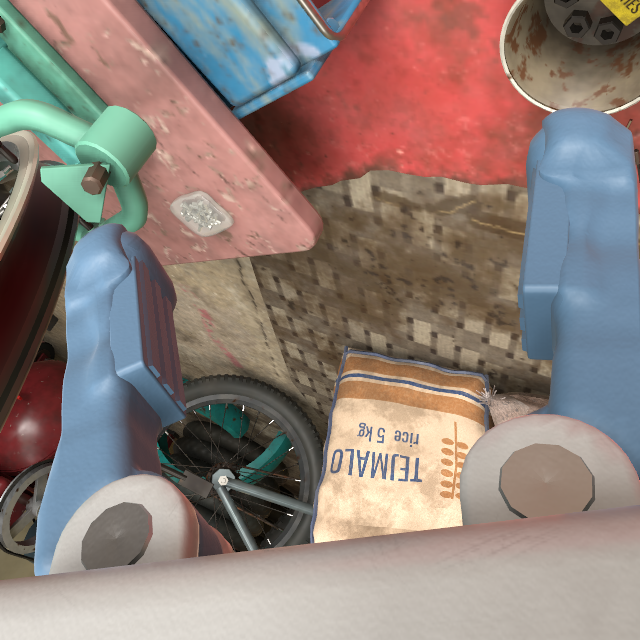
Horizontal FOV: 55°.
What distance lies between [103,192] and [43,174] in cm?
2.4

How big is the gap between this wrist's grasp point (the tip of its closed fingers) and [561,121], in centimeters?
4.4

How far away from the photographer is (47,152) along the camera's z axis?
0.580 metres

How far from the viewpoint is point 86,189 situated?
0.248 m

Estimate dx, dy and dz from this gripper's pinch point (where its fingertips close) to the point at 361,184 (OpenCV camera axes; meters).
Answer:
(0.038, -0.112, 0.478)

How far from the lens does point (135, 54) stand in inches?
16.29

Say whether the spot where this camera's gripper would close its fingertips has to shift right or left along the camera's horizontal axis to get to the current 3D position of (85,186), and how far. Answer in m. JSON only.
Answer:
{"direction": "left", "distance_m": 0.097}

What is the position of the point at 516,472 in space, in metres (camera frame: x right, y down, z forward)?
(0.021, 0.016, 0.065)

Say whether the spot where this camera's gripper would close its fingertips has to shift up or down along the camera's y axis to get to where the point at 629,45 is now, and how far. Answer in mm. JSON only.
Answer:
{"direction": "up", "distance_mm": 147}

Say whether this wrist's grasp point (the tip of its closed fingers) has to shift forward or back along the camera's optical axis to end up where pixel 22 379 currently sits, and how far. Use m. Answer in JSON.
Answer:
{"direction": "forward", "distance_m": 0.087}

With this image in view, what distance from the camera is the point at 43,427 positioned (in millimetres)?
1441

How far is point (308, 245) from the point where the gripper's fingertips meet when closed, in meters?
0.403

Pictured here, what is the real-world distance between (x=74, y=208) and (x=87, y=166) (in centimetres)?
2.0

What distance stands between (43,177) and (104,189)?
0.077 feet

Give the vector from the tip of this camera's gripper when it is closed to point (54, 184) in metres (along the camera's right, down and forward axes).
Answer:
(-0.112, -0.035, 0.130)

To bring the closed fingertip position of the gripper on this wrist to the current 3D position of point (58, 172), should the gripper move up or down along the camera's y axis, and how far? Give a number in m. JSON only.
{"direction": "up", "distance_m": 0.039}

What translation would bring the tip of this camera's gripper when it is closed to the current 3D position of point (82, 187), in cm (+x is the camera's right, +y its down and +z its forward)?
(-9.9, -3.3, 12.8)

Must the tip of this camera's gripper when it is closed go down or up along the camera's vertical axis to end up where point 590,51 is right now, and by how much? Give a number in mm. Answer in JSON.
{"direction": "up", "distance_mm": 149}

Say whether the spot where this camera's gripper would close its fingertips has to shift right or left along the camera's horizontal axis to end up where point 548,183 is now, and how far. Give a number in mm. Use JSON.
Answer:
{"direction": "right", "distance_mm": 33}

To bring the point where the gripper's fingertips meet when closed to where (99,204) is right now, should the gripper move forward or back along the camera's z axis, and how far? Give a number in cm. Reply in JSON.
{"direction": "forward", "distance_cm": 14.0}
